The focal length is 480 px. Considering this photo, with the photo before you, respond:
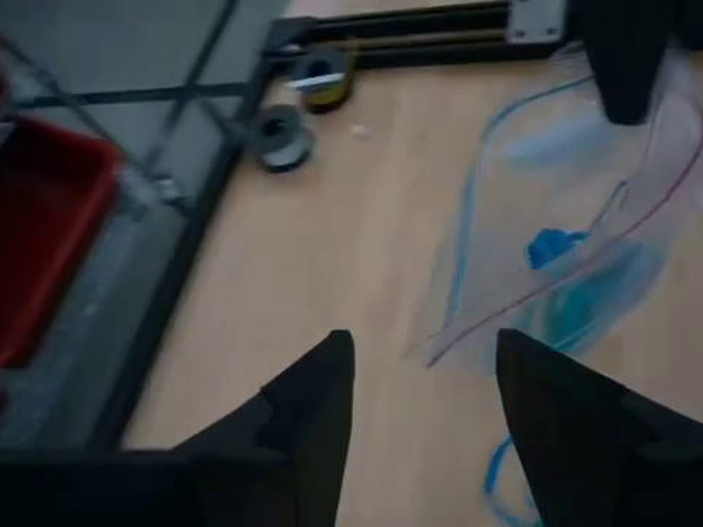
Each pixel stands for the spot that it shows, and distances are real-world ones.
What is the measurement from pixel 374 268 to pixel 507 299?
0.117 m

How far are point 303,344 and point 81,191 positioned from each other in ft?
3.718

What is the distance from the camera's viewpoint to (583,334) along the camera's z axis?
33.4 centimetres

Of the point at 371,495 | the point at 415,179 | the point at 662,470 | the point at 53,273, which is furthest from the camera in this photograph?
the point at 53,273

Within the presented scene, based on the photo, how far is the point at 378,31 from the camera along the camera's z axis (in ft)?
1.776

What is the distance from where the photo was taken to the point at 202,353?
42.9cm

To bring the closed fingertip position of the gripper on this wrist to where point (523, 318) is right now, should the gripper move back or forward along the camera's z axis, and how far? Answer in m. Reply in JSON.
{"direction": "forward", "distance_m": 0.246}

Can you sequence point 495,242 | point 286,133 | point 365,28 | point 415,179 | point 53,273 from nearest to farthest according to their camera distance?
1. point 495,242
2. point 415,179
3. point 286,133
4. point 365,28
5. point 53,273

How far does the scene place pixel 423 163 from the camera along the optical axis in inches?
17.92

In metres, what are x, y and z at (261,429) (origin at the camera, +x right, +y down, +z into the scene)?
(-0.012, 0.022, 0.063)

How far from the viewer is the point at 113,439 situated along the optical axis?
406mm

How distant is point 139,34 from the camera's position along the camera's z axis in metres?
2.175

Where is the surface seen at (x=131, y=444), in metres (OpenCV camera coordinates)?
(-0.184, 0.151, 0.408)

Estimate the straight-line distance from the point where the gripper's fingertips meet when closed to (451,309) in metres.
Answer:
0.275

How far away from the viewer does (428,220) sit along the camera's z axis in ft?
1.386

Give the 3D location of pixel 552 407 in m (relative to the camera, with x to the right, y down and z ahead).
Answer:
(0.034, 0.024, 0.076)

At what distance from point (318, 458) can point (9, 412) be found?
1.232 metres

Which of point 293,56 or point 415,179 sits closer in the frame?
point 415,179

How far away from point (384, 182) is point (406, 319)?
146 mm

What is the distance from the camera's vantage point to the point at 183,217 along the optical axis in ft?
1.627

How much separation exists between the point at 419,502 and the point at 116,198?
3.832 ft

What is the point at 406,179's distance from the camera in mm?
452

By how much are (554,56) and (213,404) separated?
45.9 centimetres

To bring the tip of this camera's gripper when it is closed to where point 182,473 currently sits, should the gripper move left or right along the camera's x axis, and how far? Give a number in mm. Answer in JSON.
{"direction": "left", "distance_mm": 31}

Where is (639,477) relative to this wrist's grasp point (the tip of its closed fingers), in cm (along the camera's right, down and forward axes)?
(1.6, 0.6, -5.4)

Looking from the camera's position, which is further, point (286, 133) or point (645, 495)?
point (286, 133)

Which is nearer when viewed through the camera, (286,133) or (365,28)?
(286,133)
